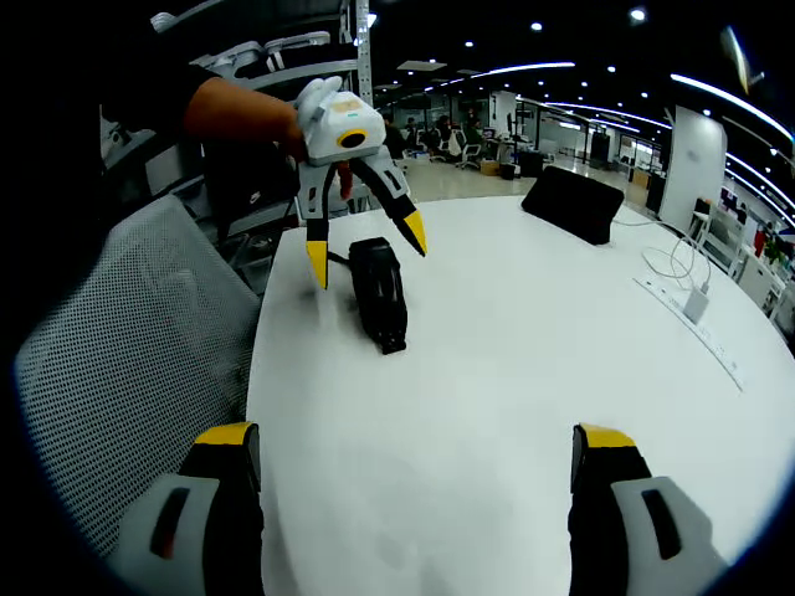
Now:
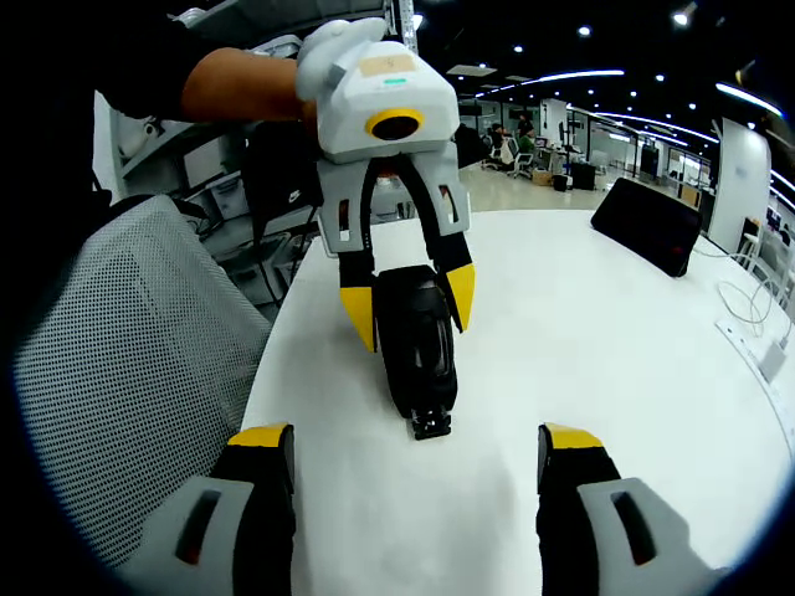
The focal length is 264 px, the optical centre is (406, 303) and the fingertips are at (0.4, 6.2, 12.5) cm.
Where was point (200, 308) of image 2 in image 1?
[206, 289]
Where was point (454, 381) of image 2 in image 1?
[404, 309]
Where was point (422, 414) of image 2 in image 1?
[385, 335]
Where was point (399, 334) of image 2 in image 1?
[367, 279]
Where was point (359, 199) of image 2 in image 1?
[322, 187]
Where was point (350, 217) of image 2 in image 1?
[316, 199]
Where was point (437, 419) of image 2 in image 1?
[396, 336]
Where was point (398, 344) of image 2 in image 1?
[365, 284]
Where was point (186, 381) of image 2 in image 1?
[186, 357]
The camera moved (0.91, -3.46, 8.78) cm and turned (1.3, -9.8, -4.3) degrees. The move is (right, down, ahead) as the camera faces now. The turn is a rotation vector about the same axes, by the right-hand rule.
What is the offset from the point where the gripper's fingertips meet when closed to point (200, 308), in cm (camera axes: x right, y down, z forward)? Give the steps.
Match in image 1: (206, 289)
Lens distortion: large, but it has little effect on this depth
Without the rotation = (206, 289) rotated by (-1.3, 9.8, 4.3) degrees = (271, 284)
Disparity in x = 271 - 200 = 71 px
Pixels from centre = 271 - 406 = -135 px
Depth = (focal length * move right - pixels from centre * move ahead) / disparity = (264 * 0.91 - (-135) * 8.78) / 71 = (240.24 - (-1185.3)) / 71 = 1425.54 / 71 = 20.1 cm
Right of the camera ≈ -20.3 cm
Down from the camera ≈ 0.5 cm
Offset = (right, down, depth) - fingertips = (-20.3, 0.5, 20.1) - (0.4, 6.2, 12.5) = (-20.7, -5.7, 7.6) cm
Between the fingers? no
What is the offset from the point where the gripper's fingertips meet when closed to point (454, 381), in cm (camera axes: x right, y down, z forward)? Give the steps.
Match in image 1: (404, 309)
Lens distortion: small
Without the rotation = (404, 309) rotated by (-1.3, 9.8, 4.3) degrees = (449, 317)
Disparity in y = 317 - 381 = -64 px
Pixels from centre = 317 - 303 = 14 px
Depth = (focal length * move down - pixels from centre * move ahead) / disparity = (264 * (-3.46) - 14 * 8.78) / (-64) = (-913.44 - 122.92) / (-64) = -1036.36 / (-64) = 16.2 cm
Right of the camera ≈ 3.0 cm
Down from the camera ≈ 5.0 cm
Offset = (right, down, depth) - fingertips = (3.0, 5.0, 16.2) - (0.4, 6.2, 12.5) = (2.6, -1.2, 3.7) cm
Between the fingers? no
